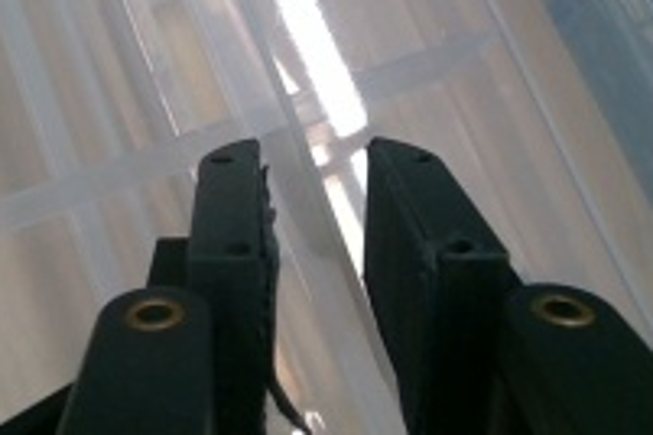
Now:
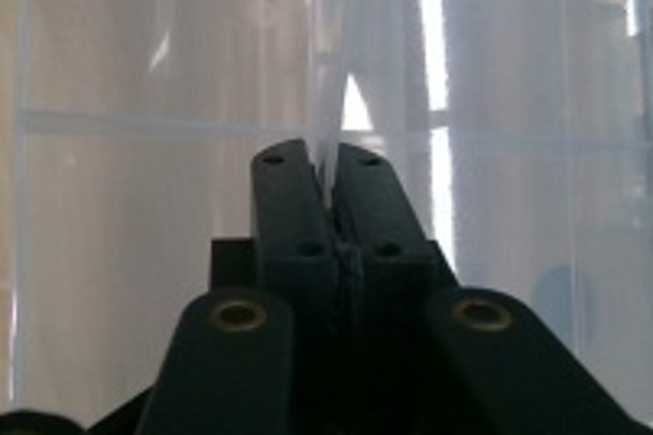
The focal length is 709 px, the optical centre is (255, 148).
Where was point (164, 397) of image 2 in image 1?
on the gripper
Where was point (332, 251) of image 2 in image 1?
on the gripper
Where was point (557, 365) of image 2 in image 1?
on the gripper
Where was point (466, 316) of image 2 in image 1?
on the gripper
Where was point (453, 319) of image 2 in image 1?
on the gripper
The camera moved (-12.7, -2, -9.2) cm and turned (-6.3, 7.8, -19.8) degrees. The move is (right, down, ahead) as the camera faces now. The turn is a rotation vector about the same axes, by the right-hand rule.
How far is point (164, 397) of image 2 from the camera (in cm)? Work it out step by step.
Same point in image 1: it moves with the camera, so can't triangulate
Depth by eye: about 6.0 cm
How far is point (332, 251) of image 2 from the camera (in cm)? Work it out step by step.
Same point in image 1: it moves with the camera, so can't triangulate
Depth by eye: about 8.2 cm
